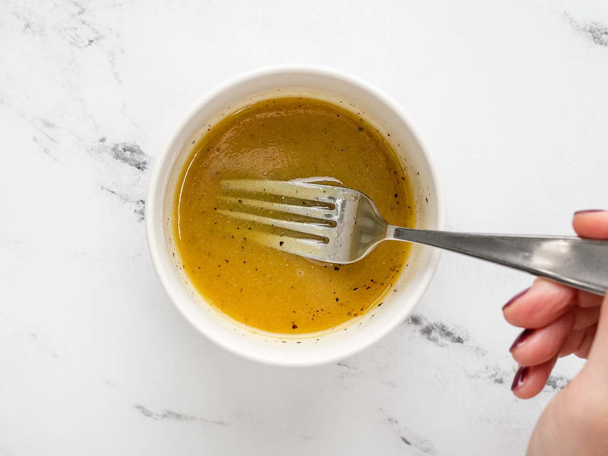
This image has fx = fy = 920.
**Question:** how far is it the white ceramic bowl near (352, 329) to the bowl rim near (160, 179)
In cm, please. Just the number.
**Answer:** 9.1

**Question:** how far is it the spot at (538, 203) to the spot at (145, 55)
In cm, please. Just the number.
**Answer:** 16.4

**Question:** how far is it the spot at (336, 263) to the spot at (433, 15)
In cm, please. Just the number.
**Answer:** 10.3

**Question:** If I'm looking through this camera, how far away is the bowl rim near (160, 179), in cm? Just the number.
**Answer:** 31.6

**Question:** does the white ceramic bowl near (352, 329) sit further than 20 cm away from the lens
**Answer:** yes

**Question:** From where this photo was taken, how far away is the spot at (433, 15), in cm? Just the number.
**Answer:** 35.5

